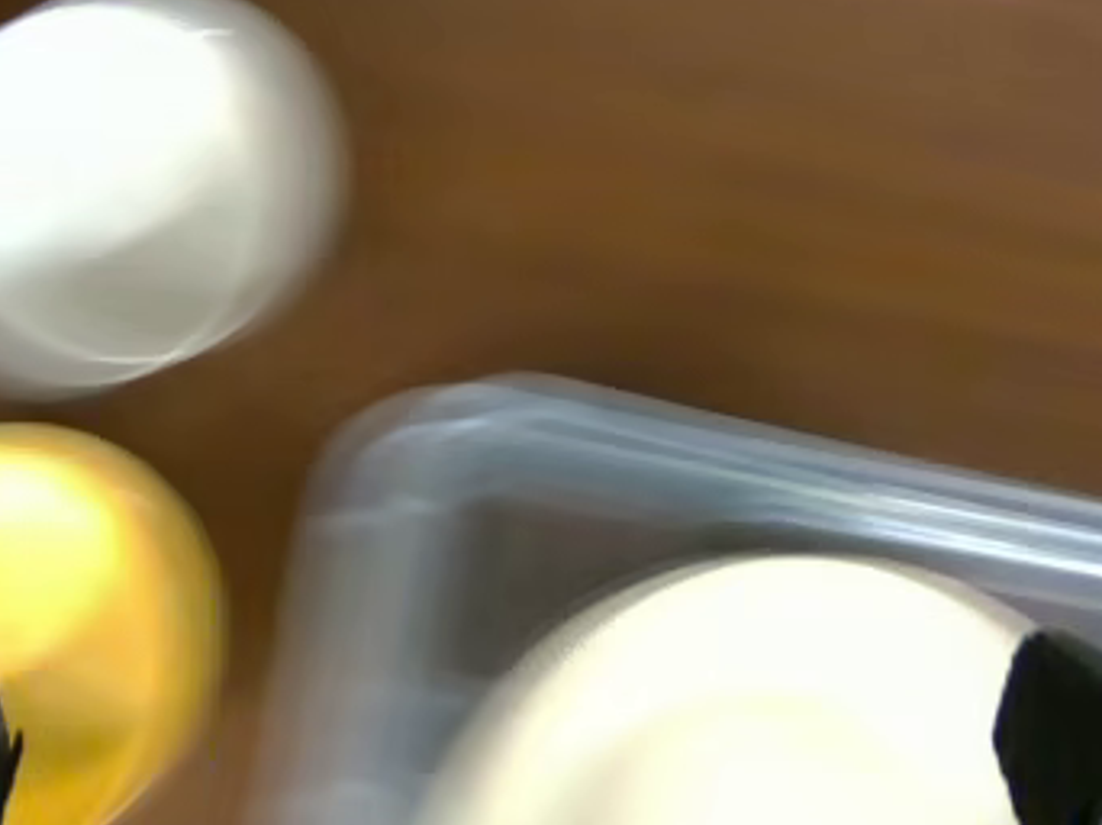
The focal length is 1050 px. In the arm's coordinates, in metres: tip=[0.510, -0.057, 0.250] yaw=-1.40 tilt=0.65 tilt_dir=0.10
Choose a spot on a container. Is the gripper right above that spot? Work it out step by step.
Container: at (517, 494)
Spot straight below the gripper: (470, 578)
Error right in the picture ≈ 0.015 m
Error up in the picture ≈ 0.027 m
Picture right, in the arm's axes = (cos(yaw), sin(yaw)) = (cos(-1.40), sin(-1.40)) = (0.170, -0.985)
Picture up, in the arm's axes = (-sin(yaw), cos(yaw)) = (0.985, 0.170)
Move = error right × picture right + error up × picture up = 0.015 × (0.170, -0.985) + 0.027 × (0.985, 0.170) = (0.029, -0.010) m
New position = tip + move = (0.510, -0.057) + (0.029, -0.010) = (0.539, -0.067) m
Distance to move = √(0.029² + (-0.010)²) = 0.031 m
Lined up (within 0.02 m)? 0.031 ≥ 0.02, so no
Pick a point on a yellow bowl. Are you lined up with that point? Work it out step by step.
Yellow bowl: at (14, 543)
Spot straight below the gripper: (470, 578)
Error right in the picture ≈ -0.149 m
Error up in the picture ≈ 0.009 m
Picture right, in the arm's axes = (cos(yaw), sin(yaw)) = (cos(-1.40), sin(-1.40)) = (0.170, -0.985)
Picture up, in the arm's axes = (-sin(yaw), cos(yaw)) = (0.985, 0.170)
Move = error right × picture right + error up × picture up = -0.149 × (0.170, -0.985) + 0.009 × (0.985, 0.170) = (-0.016, 0.148) m
New position = tip + move = (0.510, -0.057) + (-0.016, 0.148) = (0.494, 0.091) m
Distance to move = √((-0.016)² + 0.148²) = 0.149 m
Lined up (within 0.02 m)? 0.149 ≥ 0.02, so no
